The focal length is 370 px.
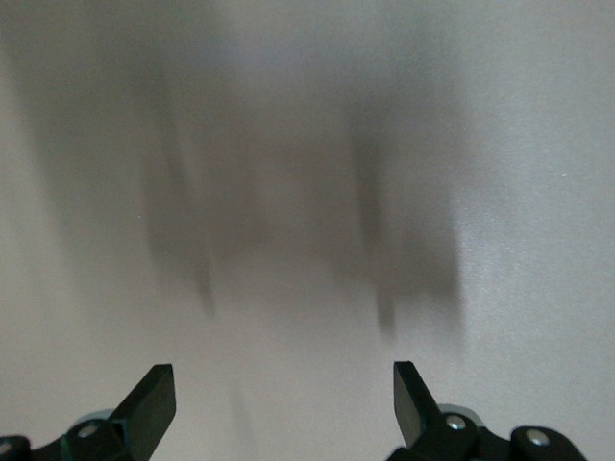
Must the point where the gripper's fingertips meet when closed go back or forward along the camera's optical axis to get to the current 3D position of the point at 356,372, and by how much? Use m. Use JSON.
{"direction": "forward", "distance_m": 0.028}

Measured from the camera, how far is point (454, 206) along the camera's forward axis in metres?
0.17

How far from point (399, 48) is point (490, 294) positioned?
4.61 inches

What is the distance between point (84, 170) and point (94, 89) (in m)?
0.04

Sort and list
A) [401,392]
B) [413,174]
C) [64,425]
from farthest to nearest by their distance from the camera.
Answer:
[64,425], [413,174], [401,392]

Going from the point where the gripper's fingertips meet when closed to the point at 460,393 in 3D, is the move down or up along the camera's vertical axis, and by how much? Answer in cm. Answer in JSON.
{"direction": "down", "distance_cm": 2.0}

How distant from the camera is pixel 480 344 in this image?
17.5cm

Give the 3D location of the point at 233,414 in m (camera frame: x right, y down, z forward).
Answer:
(-0.045, 0.106, 0.215)

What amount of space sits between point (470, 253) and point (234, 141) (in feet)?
0.41

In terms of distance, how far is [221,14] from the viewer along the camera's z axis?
174 millimetres

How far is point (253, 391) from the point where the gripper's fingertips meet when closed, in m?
0.06

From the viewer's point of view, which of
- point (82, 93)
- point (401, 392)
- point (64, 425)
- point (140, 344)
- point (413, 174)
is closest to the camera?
point (401, 392)

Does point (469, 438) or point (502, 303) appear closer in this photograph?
point (469, 438)

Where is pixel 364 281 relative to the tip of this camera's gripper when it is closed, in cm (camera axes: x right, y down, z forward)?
(3.8, -3.5, 1.9)

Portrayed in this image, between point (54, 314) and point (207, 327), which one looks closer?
point (207, 327)

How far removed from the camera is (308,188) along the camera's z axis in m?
0.18

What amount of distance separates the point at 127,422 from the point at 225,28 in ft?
0.55

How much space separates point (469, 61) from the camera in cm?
15.5

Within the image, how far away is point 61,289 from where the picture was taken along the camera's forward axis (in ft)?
0.75

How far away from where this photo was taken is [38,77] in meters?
0.20

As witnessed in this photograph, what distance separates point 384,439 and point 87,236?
0.661ft

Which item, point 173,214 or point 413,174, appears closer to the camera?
point 413,174

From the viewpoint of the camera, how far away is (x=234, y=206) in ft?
0.63

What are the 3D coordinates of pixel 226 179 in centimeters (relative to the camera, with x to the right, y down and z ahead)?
(-4.2, -2.7, 18.9)

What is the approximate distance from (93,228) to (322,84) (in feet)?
0.50

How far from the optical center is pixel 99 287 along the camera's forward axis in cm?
22.0

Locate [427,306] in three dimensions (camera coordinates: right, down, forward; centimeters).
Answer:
(5.6, 3.6, 17.7)
